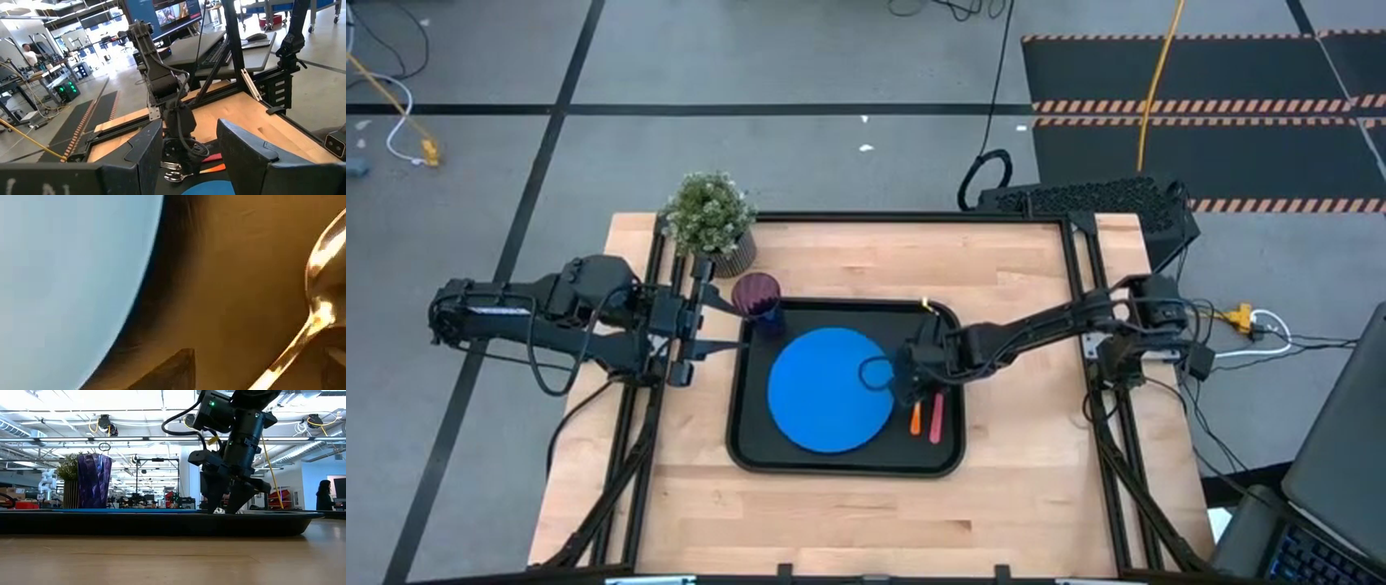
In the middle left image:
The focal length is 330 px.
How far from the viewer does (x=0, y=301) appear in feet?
0.528

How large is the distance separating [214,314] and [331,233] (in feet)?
0.161

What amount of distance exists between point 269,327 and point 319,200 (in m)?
0.045

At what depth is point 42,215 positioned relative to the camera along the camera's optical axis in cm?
14.8

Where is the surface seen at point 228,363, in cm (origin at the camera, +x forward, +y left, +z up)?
(12.0, -2.1, -2.6)

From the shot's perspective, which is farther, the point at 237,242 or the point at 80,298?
the point at 80,298

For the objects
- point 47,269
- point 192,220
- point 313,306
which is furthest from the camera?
point 47,269

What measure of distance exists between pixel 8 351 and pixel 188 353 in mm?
99

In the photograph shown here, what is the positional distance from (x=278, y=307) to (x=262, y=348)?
0.62 inches

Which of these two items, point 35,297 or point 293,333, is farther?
point 35,297

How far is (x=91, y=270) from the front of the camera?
138mm

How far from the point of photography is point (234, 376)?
0.393 ft

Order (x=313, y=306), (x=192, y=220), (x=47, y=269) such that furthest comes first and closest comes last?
(x=47, y=269) > (x=192, y=220) > (x=313, y=306)

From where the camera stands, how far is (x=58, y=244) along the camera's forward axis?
14.6cm

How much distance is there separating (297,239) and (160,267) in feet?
0.171

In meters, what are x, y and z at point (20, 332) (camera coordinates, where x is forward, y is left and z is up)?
(0.157, 0.066, -0.018)

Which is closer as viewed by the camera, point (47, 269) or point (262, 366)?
point (262, 366)

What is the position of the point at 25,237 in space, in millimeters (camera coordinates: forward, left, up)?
(153, 61, 23)

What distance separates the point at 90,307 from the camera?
5.42 inches

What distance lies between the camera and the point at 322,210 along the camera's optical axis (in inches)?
4.01

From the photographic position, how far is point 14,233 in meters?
0.155

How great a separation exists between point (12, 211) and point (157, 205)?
7.2 centimetres

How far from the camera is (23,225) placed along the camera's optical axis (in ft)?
0.502
